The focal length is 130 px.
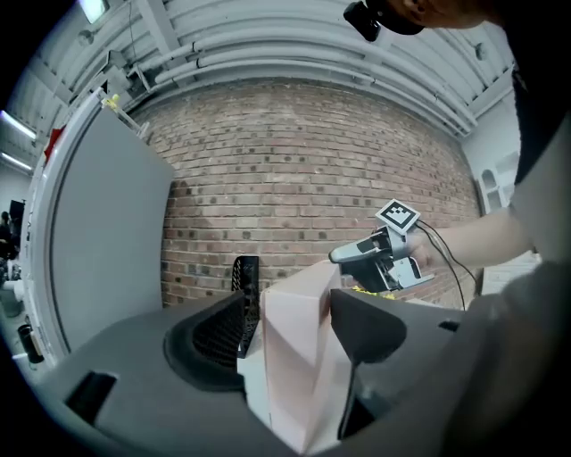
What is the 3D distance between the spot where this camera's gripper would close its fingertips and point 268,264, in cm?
51.1

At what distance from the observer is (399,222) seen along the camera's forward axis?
0.193m

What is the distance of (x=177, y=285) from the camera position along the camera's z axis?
550 millimetres

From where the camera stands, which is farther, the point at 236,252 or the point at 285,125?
the point at 285,125

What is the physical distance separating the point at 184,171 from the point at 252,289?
0.749m

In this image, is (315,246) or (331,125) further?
(331,125)

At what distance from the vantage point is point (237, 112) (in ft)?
2.356

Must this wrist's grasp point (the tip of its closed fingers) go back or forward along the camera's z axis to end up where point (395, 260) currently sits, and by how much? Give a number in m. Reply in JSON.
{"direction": "forward", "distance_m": 0.075}

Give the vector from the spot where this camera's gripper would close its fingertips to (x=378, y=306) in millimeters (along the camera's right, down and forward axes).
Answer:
(34, -17, -61)

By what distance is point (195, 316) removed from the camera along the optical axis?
4.5 cm

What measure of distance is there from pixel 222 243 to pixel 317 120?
0.932 m

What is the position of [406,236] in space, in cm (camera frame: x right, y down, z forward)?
(19.7, 1.6, 18.0)

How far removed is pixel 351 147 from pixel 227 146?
74.7 cm

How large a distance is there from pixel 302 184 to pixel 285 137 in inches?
12.68

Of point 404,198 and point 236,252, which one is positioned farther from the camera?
point 404,198

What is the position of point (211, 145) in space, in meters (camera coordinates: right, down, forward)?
(-0.448, -0.486, 0.671)

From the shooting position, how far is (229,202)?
0.629 m

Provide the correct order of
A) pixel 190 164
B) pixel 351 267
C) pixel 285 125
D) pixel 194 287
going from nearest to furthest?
pixel 351 267 < pixel 194 287 < pixel 190 164 < pixel 285 125

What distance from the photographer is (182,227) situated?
596 mm

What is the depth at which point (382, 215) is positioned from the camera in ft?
0.712

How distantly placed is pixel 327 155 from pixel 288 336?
81.5 cm

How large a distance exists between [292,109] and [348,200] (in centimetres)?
71.7

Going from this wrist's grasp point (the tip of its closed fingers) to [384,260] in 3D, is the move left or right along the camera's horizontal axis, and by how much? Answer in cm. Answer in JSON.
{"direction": "right", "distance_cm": 17.5}

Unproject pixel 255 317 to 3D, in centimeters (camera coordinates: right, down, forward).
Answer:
(-13.2, 38.4, 49.7)

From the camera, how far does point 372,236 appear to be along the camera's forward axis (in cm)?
21.2

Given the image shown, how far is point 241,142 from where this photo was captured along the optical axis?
2.234ft

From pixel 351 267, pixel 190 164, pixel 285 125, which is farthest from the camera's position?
pixel 285 125
